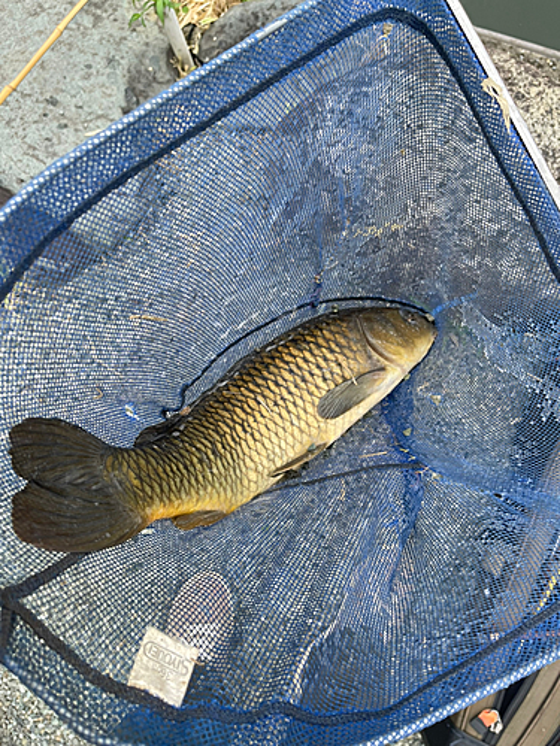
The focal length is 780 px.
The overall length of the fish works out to 18.4 in.
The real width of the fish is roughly 4.5 in.
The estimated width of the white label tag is 2.5 in.
